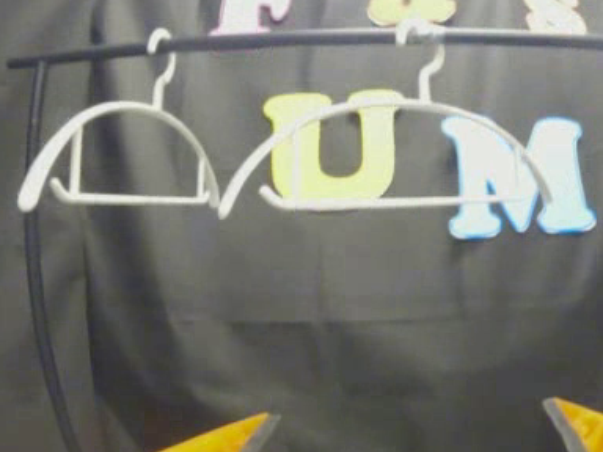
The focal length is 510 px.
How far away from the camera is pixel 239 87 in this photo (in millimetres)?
1216

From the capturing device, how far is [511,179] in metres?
1.033

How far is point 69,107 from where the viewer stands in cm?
115.3

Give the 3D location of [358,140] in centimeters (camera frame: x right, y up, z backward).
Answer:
(13.3, 22.8, -115.8)

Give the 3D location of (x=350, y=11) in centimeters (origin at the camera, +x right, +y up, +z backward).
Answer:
(11.4, 63.3, -119.8)

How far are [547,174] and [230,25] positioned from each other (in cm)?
91.4

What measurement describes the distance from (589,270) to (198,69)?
43.85 inches

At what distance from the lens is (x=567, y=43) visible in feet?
1.339

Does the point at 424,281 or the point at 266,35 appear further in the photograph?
the point at 424,281

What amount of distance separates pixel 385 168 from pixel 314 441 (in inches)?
28.63

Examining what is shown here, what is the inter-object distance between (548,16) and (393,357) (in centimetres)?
104.9

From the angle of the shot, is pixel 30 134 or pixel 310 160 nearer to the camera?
pixel 30 134

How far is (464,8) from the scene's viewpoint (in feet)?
3.754

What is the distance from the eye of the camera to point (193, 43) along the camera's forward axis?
48.4cm

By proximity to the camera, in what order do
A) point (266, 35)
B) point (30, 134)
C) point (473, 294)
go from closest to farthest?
point (266, 35), point (30, 134), point (473, 294)

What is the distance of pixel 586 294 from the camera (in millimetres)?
1010

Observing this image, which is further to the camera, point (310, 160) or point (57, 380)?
point (310, 160)

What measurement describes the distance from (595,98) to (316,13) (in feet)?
2.531

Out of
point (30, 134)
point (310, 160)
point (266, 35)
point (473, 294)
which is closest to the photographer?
point (266, 35)

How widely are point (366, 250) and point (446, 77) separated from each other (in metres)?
0.512

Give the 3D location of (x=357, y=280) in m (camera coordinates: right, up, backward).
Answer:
(0.116, -0.133, -1.066)

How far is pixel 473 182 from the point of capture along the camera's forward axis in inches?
40.98

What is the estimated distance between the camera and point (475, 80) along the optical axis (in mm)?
1109
